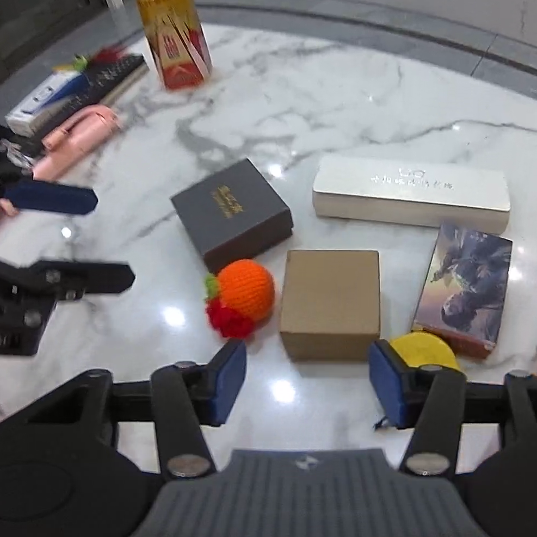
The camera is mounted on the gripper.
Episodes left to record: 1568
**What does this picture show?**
A black gripper with blue-tipped fingers reaches over a white marbled table holding several small boxes, an orange knitted ball and other small items.

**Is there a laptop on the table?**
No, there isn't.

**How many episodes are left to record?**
There are 1568 episodes left to record.

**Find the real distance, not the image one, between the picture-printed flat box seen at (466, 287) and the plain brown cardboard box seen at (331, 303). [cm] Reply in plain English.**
Between the picture-printed flat box seen at (466, 287) and the plain brown cardboard box seen at (331, 303), the distance is 9.2 centimetres.

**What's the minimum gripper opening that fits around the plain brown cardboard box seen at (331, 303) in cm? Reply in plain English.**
The span of the plain brown cardboard box seen at (331, 303) from edge to edge is 5.7 centimetres.

